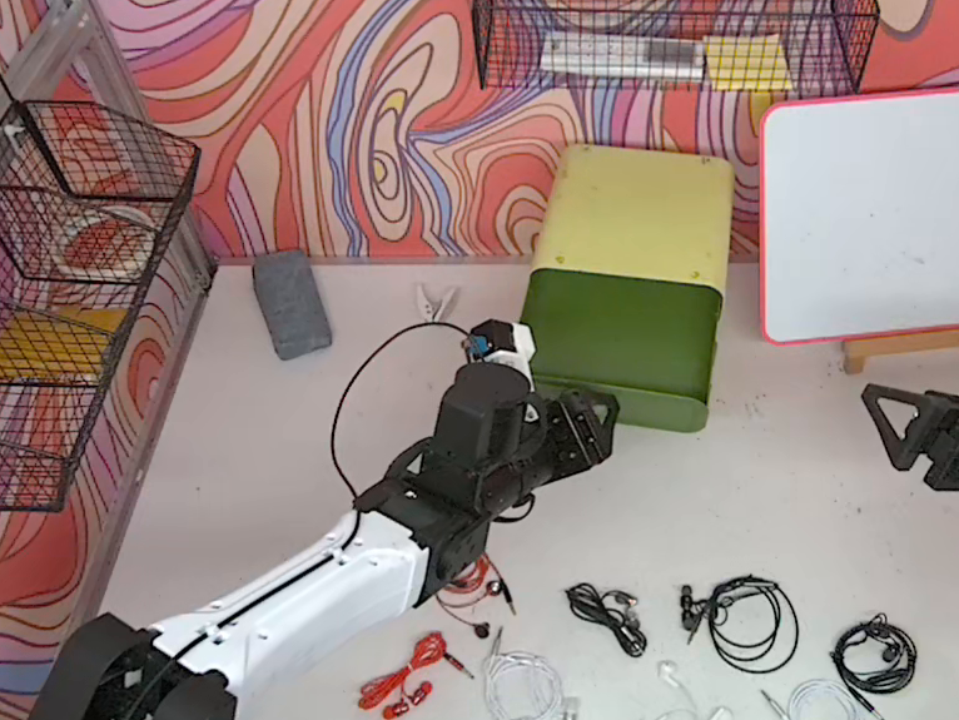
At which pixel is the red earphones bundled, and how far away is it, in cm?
(431, 648), 88.4 cm
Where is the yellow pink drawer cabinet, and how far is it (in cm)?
(619, 209), 97.3 cm
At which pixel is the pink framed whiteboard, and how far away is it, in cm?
(900, 212), 102.7 cm
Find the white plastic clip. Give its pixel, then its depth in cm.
(431, 313), 114.4 cm
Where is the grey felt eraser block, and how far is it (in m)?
(286, 283), 1.166 m
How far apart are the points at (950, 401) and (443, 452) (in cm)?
45.3
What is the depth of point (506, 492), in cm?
70.8
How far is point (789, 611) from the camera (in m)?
0.916
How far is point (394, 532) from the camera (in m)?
0.601
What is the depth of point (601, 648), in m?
0.897
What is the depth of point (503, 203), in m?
1.196
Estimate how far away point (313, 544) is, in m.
0.571
